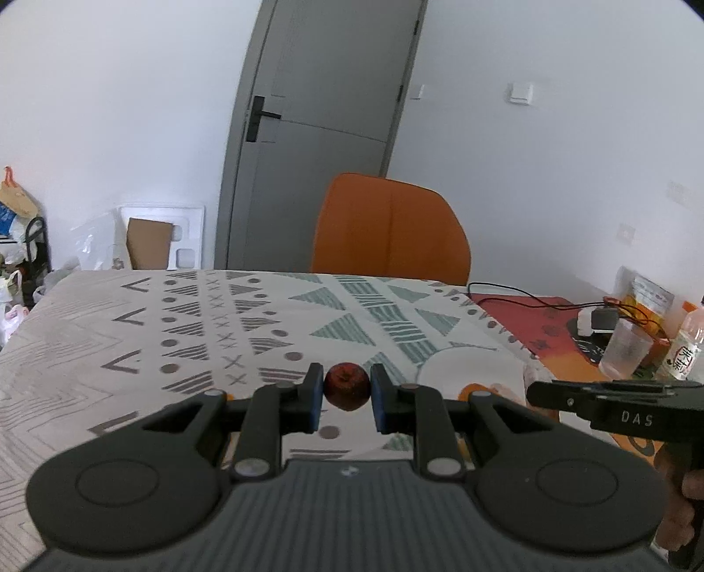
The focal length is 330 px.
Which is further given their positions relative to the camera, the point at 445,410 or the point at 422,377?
the point at 422,377

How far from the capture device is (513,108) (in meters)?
0.97

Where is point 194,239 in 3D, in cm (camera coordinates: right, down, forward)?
(-79.3, -28.3, 153.4)

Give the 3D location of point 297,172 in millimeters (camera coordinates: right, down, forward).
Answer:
(-269, -632, 1610)

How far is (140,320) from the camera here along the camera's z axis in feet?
1.06

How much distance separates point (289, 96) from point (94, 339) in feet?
5.02

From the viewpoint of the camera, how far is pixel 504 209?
1078 millimetres

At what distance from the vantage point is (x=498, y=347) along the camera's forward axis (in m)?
0.45

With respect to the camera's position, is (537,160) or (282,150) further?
(282,150)

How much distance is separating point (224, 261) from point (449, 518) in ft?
5.83

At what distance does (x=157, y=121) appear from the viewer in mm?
1208

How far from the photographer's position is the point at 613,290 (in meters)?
0.70

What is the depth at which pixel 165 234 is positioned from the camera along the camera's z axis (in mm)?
1433

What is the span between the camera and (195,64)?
1146mm

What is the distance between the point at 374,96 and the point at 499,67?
753mm

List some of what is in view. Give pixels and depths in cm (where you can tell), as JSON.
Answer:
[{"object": "orange chair", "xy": [389, 229], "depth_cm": 87.6}, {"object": "white plate", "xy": [466, 374], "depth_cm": 34.4}, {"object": "plastic cup", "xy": [625, 347], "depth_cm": 42.3}, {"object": "bottle", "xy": [687, 342]}, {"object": "small dark red apple", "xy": [347, 386], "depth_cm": 12.9}]

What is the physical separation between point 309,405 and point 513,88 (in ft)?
4.37

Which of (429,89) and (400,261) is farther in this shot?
(429,89)
